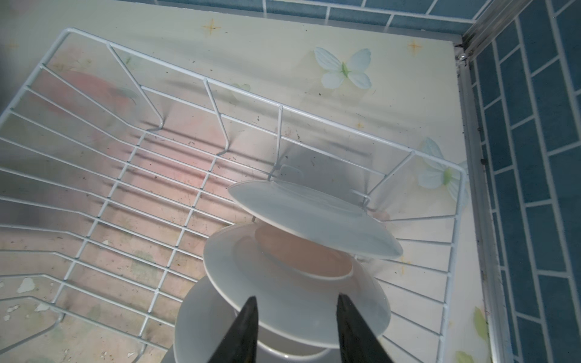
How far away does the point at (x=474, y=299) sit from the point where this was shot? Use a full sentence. The estimated depth of the point at (x=474, y=299) from the camera is 29.3 centimeters.
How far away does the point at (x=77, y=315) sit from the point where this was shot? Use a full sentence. The estimated depth of the point at (x=77, y=315) from the camera is 26.2 centimeters.
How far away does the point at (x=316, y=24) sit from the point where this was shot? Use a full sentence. The estimated depth of the point at (x=316, y=24) from the camera is 38.4 centimeters.
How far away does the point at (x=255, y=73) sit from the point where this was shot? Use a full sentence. The estimated depth of the point at (x=255, y=73) from the camera is 35.5 centimeters.
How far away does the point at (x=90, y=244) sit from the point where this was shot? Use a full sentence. The estimated depth of the point at (x=90, y=244) from the camera is 28.2 centimeters.
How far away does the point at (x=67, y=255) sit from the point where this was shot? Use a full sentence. The estimated depth of the point at (x=67, y=255) from the camera is 27.8 centimeters.
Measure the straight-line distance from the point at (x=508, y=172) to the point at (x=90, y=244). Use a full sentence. Going straight from the point at (x=508, y=172) to the point at (x=90, y=244) covers 65.9 centimeters.
